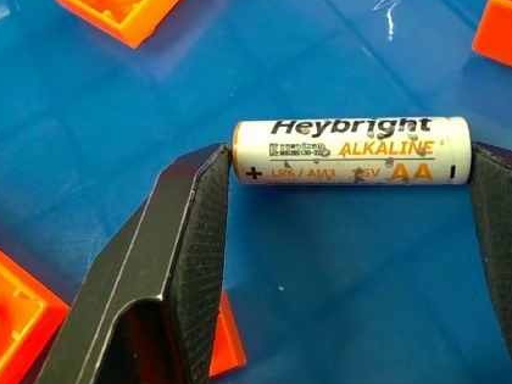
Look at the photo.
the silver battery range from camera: 0.101 m
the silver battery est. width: 0.014 m
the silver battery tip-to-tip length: 0.048 m
